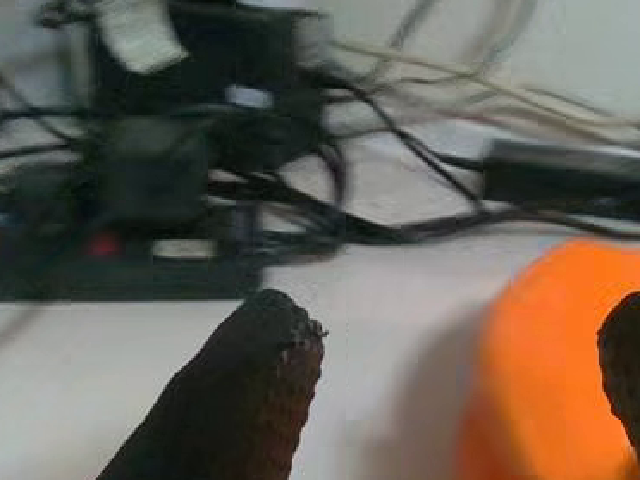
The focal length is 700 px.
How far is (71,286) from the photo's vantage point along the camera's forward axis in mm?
351

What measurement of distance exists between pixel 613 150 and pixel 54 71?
1.449ft

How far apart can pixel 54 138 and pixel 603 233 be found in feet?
1.313

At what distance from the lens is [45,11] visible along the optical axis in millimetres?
492

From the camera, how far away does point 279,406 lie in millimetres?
82

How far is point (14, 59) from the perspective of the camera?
0.565 meters

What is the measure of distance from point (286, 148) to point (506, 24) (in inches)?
7.68

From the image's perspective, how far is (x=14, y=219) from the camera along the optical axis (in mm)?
353

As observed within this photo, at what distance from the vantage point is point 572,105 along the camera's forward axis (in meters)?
0.505

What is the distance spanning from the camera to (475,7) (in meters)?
0.531

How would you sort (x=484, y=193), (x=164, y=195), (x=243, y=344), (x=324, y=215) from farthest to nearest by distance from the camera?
(x=484, y=193), (x=324, y=215), (x=164, y=195), (x=243, y=344)

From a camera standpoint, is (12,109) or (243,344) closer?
(243,344)

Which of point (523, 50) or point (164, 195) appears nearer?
point (164, 195)

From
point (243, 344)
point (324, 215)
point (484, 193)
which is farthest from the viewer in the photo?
point (484, 193)

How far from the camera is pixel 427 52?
558 millimetres

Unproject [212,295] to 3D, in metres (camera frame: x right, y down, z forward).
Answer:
(-0.054, 0.029, 0.361)

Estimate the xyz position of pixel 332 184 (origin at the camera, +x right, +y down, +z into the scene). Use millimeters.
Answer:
(8, -31, 405)

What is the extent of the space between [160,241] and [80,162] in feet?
0.176

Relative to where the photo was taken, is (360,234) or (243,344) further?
(360,234)

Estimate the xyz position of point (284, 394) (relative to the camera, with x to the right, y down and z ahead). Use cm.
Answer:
(-0.4, 1.9, 8.3)

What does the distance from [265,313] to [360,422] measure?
184mm

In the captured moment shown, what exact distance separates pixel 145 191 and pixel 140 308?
0.058 m

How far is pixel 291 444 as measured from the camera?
8.7 centimetres
